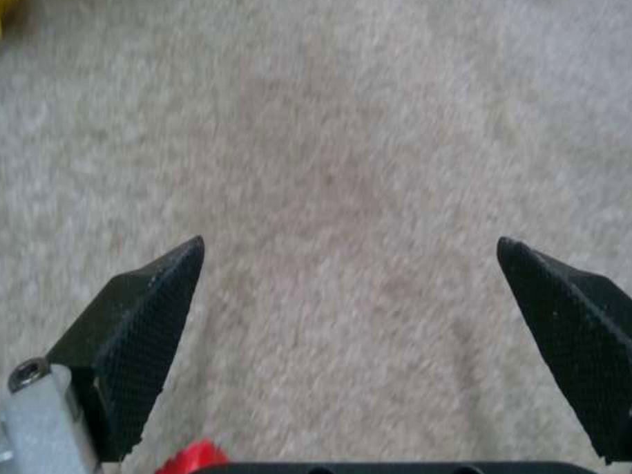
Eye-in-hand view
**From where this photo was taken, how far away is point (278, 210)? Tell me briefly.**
Approximately 183mm.

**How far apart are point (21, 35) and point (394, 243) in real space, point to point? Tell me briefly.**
Around 243mm.

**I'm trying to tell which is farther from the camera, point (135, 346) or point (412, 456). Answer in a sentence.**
Point (412, 456) is further away.

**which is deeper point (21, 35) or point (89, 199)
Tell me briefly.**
Point (21, 35), by depth.

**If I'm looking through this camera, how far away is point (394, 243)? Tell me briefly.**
Around 183mm.

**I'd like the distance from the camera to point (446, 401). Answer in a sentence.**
It's roughly 153mm from the lens.

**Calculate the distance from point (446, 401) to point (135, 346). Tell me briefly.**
Somewhere around 131mm.

